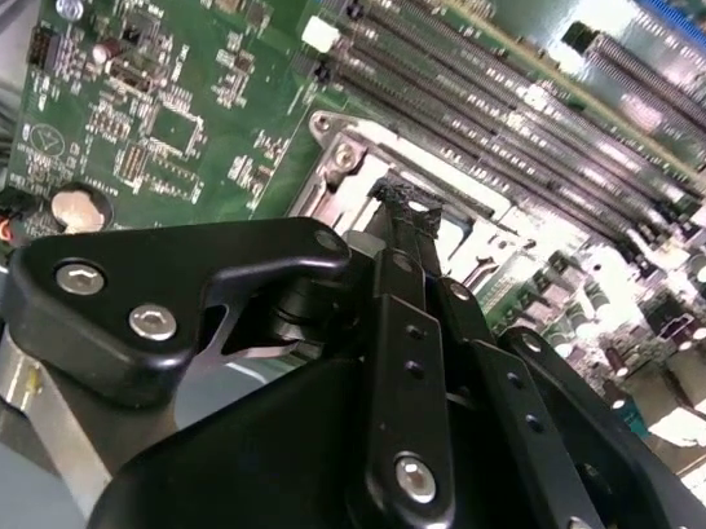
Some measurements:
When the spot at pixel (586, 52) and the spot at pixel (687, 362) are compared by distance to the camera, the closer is the spot at pixel (586, 52).
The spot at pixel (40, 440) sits 78 mm from the camera.
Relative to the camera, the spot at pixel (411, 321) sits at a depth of 95 mm.
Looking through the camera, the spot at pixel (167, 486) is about 56 mm away.
